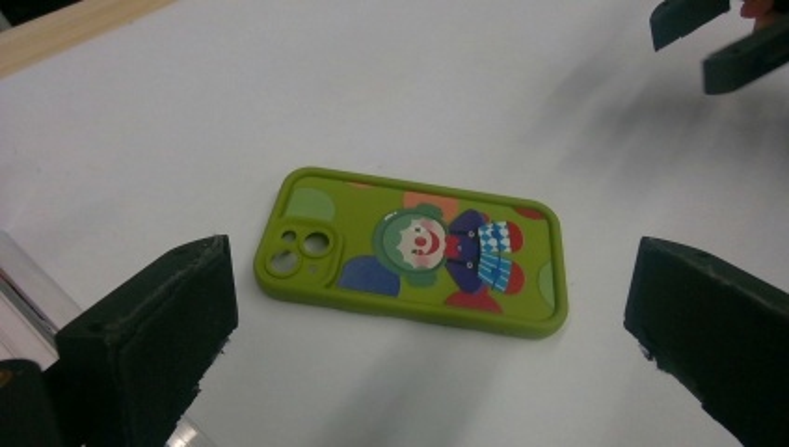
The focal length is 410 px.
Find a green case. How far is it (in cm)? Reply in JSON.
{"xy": [419, 252], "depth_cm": 20.2}
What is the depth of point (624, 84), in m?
0.31
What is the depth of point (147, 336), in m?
0.06
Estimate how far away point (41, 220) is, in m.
0.21
